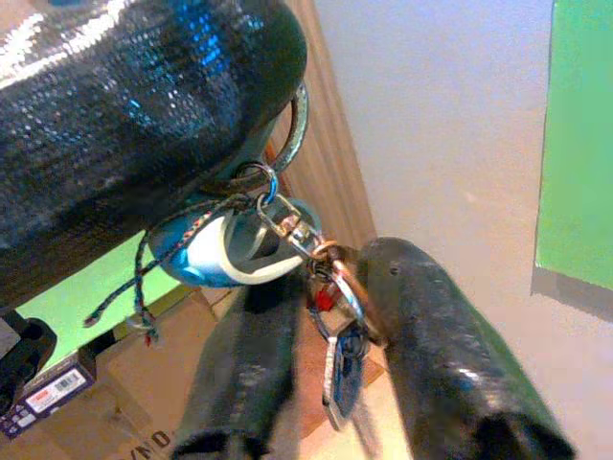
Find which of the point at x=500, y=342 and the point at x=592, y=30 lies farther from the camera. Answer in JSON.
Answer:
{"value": "point at x=592, y=30"}
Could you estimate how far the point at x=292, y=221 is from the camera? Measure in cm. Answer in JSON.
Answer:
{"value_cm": 7.9}
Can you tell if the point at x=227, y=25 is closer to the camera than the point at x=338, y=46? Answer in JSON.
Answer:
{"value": true}
